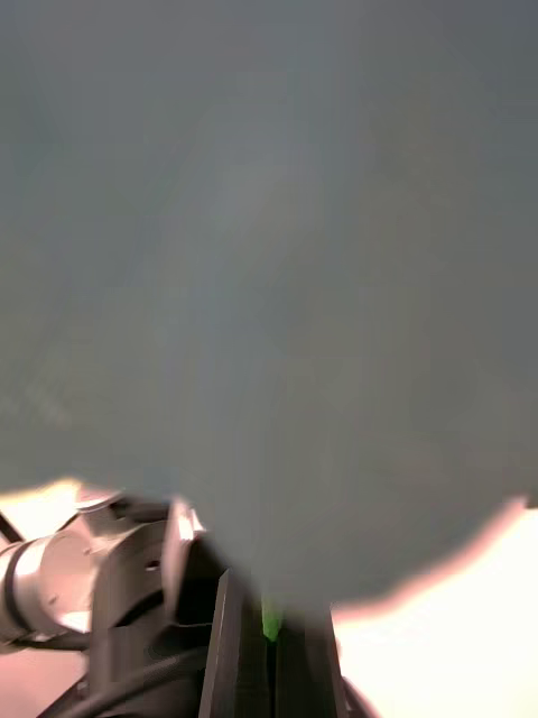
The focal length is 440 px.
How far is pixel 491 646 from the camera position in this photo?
352 millimetres

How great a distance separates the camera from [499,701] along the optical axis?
31.7 centimetres

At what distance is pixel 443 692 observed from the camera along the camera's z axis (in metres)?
0.347

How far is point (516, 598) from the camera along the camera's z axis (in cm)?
37.2

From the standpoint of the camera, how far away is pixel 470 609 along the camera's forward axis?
0.391 m

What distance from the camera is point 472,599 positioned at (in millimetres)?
398

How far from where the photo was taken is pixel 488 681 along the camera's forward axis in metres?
0.332
